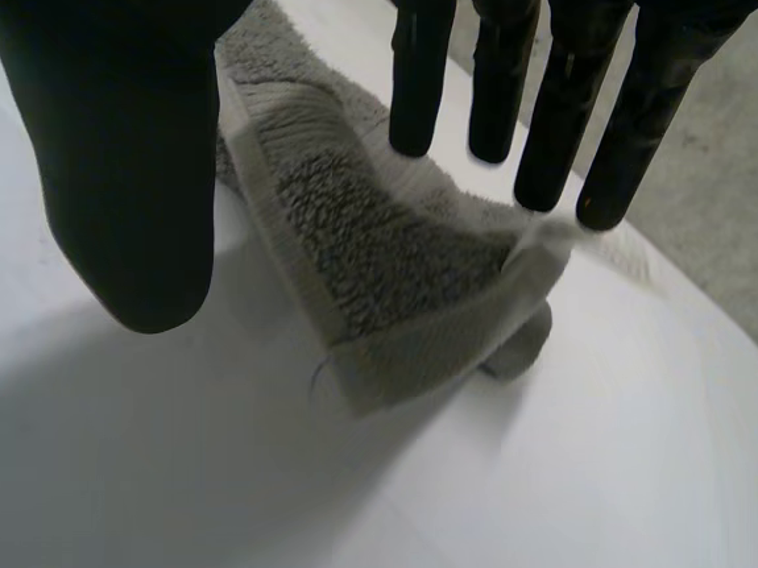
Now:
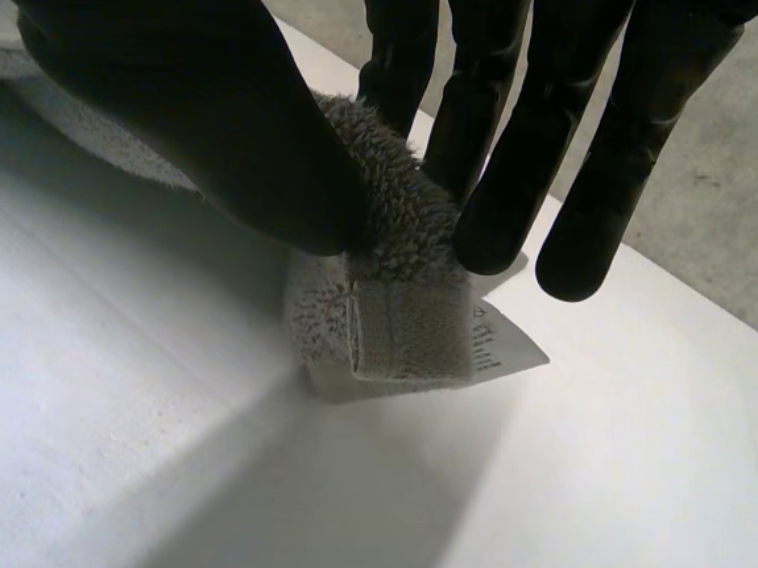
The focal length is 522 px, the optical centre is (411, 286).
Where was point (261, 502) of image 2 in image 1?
[165, 367]
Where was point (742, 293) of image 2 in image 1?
[709, 264]
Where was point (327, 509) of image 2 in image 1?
[250, 388]
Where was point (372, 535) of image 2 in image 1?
[302, 426]
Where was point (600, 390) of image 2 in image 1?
[569, 324]
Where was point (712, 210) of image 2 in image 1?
[696, 174]
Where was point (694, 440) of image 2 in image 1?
[655, 389]
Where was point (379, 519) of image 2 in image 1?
[312, 410]
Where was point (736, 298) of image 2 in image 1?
[701, 269]
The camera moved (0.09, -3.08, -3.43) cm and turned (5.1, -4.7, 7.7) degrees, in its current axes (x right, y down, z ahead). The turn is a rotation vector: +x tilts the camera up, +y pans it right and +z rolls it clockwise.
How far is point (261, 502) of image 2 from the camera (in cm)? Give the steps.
Same point in image 1: (165, 367)
Lens distortion: small
Without the rotation = (165, 367) rotated by (-5.1, 4.7, -7.7) degrees = (227, 441)
Disparity in y = 441 - 502 = -61 px
Pixels from centre = 441 - 286 = 155 px
Depth = (focal length · move down - pixels from centre · move ahead) / disparity = (522 · (-3.08) - 155 · (-3.43)) / (-61) = (-1607.76 - (-531.65)) / (-61) = -1076.11 / (-61) = 17.6 cm
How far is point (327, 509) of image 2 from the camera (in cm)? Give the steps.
Same point in image 1: (250, 388)
Lens distortion: small
Without the rotation = (250, 388) rotated by (-5.1, 4.7, -7.7) degrees = (311, 453)
Disparity in y = 453 - 509 = -56 px
Pixels from centre = 453 - 286 = 167 px
Depth = (focal length · move down - pixels from centre · move ahead) / disparity = (522 · (-3.08) - 167 · (-3.43)) / (-56) = (-1607.76 - (-572.81)) / (-56) = -1034.95 / (-56) = 18.5 cm
